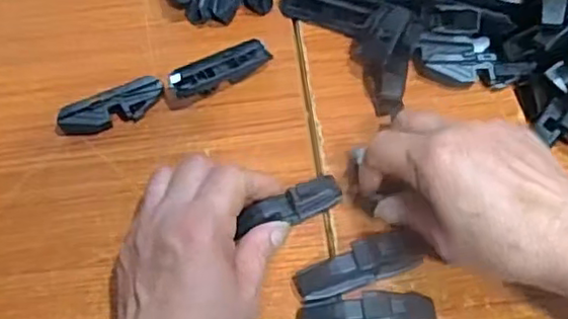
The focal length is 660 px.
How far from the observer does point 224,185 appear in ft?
1.166

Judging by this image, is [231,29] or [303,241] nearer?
[303,241]

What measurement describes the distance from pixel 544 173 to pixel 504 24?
6.12 inches

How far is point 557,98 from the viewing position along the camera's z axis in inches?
16.93

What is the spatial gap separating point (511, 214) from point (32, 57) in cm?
36.8

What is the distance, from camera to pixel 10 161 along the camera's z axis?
447mm

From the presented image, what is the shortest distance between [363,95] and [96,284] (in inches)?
8.57

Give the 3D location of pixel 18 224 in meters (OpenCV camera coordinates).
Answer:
(-0.172, 0.042, 0.422)

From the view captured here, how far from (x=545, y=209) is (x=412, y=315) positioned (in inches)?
3.92

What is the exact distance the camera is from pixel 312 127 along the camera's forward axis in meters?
0.448

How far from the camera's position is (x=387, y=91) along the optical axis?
0.444 meters

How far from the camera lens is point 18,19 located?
0.514 metres

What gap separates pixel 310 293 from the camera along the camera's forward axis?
14.95 inches

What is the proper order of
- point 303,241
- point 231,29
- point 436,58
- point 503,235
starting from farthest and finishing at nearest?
point 231,29, point 436,58, point 303,241, point 503,235

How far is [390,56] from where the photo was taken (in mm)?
447

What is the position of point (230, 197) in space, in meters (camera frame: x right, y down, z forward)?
(-0.029, 0.021, 0.353)

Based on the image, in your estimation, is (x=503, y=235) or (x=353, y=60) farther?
(x=353, y=60)

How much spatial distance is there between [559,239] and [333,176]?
15.8cm

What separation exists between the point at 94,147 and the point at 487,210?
264 millimetres

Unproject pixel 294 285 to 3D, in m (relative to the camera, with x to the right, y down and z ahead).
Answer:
(0.006, 0.075, 0.390)

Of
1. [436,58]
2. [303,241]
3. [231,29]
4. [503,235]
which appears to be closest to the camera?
[503,235]

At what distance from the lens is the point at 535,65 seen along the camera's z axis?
444mm

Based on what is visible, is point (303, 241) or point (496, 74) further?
point (496, 74)
